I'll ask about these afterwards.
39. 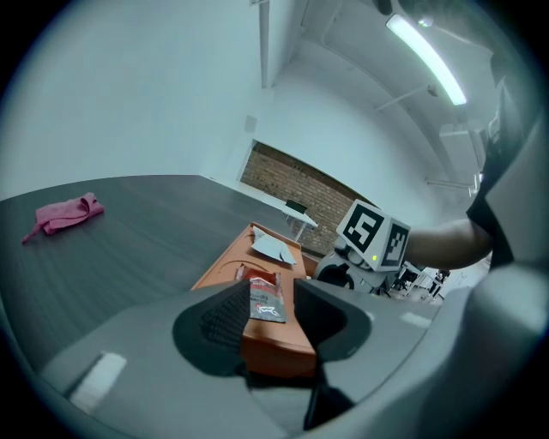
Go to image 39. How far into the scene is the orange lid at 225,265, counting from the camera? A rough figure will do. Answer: approx. 15 cm
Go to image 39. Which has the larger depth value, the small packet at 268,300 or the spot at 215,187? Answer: the spot at 215,187
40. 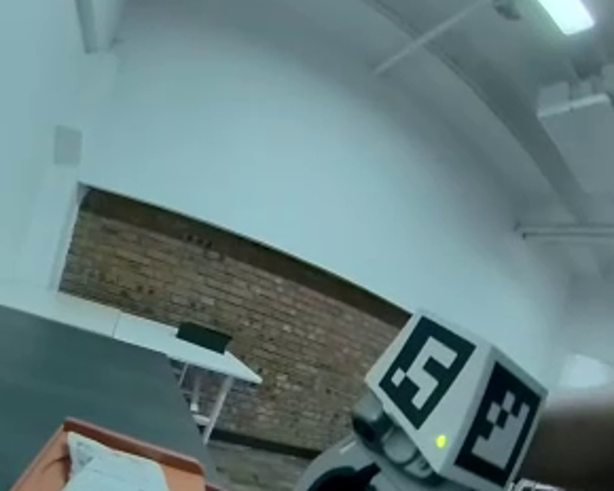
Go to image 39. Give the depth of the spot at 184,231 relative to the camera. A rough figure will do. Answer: approx. 29 cm
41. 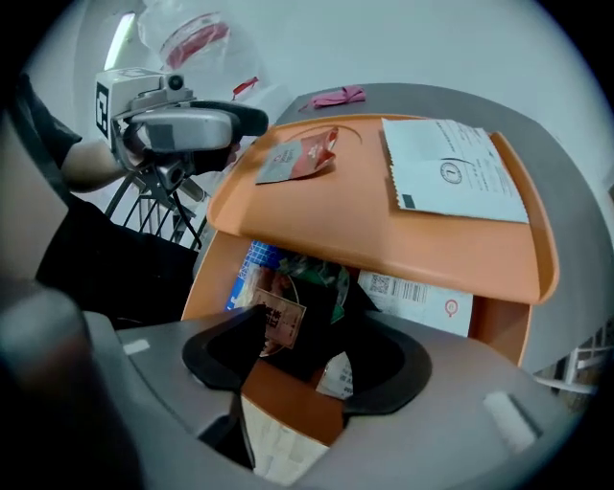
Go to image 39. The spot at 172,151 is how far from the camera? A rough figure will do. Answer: approx. 58 cm
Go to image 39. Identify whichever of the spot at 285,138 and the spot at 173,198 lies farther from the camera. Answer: the spot at 285,138
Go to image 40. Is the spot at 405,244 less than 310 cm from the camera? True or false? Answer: true
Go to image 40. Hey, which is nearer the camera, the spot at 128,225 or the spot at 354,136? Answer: the spot at 128,225
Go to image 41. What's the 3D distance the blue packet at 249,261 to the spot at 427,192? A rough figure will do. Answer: approx. 15 cm
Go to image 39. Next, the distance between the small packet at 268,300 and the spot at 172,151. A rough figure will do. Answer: approx. 85 cm
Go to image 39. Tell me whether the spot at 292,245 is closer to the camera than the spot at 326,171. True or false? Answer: true
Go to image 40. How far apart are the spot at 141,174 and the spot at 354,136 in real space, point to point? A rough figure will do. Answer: approx. 136 cm
